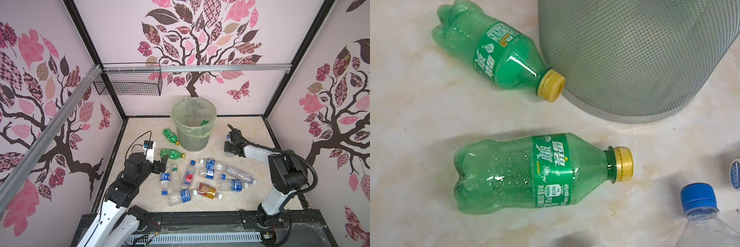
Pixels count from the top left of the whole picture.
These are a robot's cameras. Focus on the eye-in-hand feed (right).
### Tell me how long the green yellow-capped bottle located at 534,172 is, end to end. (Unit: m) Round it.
0.16 metres.

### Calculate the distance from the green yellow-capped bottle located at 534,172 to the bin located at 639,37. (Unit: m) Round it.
0.14 metres.

